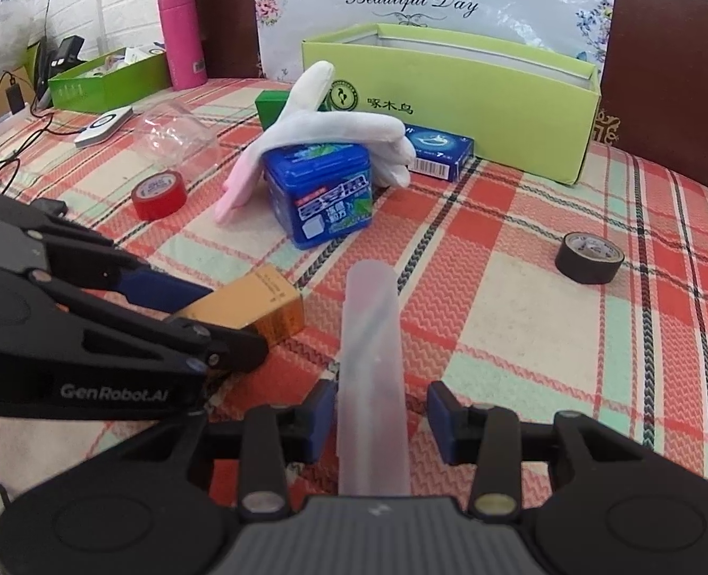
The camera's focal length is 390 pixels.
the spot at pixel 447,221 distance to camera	26.2 cm
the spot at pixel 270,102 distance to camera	29.5 cm
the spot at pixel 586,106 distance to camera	24.1 cm
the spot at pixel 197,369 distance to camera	11.0 cm
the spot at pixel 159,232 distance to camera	27.0 cm
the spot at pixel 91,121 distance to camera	49.3 cm
